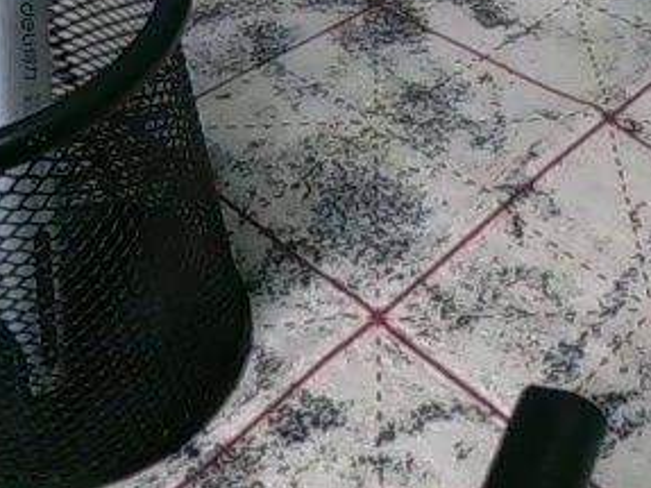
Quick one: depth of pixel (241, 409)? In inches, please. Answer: 8.2 inches
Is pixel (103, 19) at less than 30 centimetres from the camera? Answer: Yes
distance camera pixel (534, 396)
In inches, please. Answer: 7.4 inches
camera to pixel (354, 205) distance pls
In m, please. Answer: 0.249 metres
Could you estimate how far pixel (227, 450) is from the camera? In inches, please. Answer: 8.0 inches
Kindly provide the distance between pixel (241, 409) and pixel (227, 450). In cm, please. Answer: 1.1 centimetres
